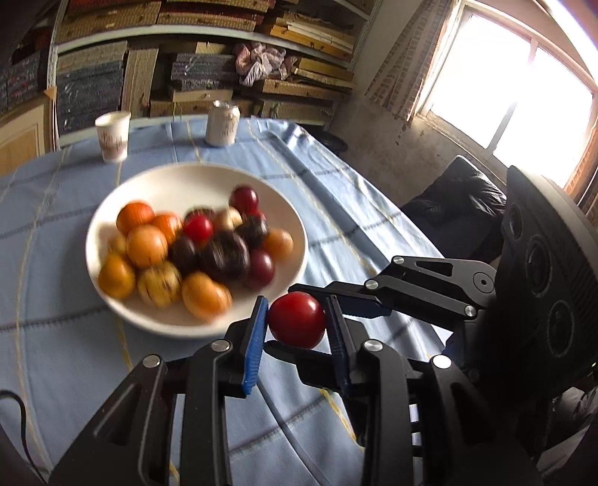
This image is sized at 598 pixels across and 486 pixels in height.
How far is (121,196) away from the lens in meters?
0.224

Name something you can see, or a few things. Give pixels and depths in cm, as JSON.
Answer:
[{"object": "fruits", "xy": [194, 254], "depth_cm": 18.2}, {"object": "bowl", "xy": [168, 187], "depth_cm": 28.0}]

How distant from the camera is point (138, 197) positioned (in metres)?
0.246

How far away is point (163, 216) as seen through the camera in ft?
0.656

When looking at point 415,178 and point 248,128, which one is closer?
point 248,128

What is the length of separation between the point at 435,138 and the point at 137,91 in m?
1.720

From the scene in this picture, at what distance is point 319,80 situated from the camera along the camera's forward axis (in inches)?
46.22

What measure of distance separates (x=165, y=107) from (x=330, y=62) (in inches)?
43.04

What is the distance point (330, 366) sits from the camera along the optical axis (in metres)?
0.093

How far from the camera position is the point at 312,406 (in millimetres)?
171

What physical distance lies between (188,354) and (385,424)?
0.180 metres

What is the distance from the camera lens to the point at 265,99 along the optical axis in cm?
114.6

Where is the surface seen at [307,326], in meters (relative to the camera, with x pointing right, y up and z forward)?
(0.006, -0.039, 0.109)

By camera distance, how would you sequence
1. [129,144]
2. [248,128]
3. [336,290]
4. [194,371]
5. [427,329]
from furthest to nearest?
[248,128] → [129,144] → [427,329] → [336,290] → [194,371]

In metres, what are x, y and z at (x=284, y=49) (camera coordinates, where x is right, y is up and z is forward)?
(-0.066, 1.194, 1.013)

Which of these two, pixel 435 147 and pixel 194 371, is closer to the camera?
pixel 194 371

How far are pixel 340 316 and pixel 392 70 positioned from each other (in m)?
1.634

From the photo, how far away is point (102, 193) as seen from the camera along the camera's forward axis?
0.825 ft
